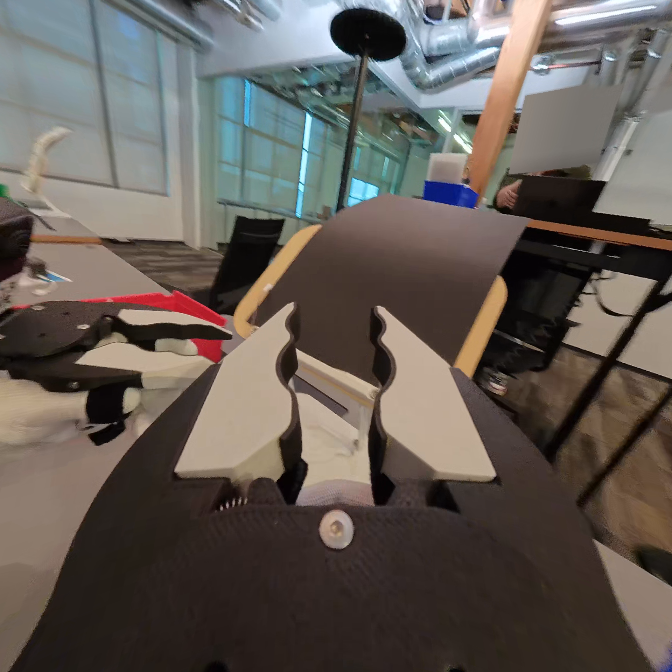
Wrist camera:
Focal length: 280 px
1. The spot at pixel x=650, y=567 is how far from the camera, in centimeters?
It's about 112.5 cm away.
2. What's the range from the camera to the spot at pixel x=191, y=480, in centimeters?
Approximately 6.1 cm.
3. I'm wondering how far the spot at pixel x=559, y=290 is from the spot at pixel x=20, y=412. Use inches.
Roughly 82.4 in in a straight line.
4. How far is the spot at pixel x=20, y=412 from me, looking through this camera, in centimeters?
Close to 17.7 cm.
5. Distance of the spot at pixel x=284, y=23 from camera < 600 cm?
Yes
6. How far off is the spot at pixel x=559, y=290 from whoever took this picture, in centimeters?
It's about 162.1 cm away.
